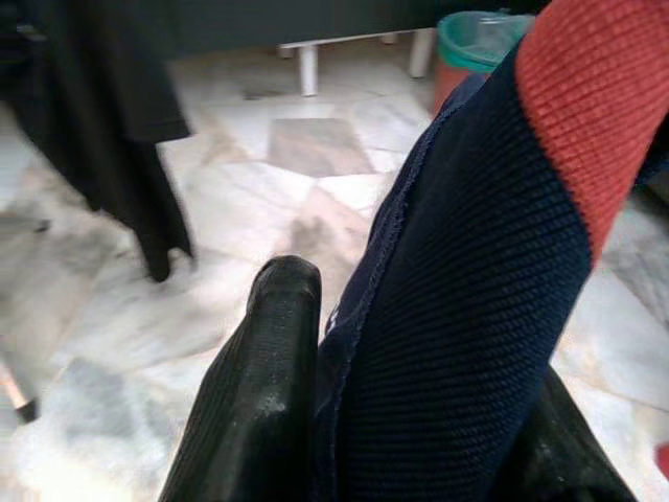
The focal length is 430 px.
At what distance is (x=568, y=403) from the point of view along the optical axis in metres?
0.07

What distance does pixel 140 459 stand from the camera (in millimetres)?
703

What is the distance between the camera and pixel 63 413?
0.74 meters

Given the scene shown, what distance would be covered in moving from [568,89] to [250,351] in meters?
0.06

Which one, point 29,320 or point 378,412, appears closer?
point 378,412

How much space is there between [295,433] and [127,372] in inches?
33.85

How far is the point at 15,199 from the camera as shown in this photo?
1010mm

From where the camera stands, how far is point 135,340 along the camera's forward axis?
824 millimetres

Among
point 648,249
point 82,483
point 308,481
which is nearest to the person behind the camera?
point 308,481

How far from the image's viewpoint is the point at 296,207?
1.05 meters

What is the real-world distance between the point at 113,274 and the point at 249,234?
0.30 meters

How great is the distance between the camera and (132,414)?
74.6 centimetres

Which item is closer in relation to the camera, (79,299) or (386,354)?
(386,354)

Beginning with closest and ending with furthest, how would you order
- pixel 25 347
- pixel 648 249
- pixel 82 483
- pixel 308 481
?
pixel 308 481 → pixel 82 483 → pixel 25 347 → pixel 648 249

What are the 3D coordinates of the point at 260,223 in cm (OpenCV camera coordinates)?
(-19.2, -6.2, 101.5)

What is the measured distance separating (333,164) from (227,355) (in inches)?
43.94

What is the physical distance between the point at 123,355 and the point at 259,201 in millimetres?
464

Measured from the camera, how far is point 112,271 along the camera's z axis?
0.91m

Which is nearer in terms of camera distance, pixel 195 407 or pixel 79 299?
pixel 195 407

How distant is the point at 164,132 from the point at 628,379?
95.0 centimetres

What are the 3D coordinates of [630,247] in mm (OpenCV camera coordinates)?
(723, -4, 1043)

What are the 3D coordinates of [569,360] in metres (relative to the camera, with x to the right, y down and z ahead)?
(0.468, 0.228, 0.857)

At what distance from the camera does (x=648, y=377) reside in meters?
0.85
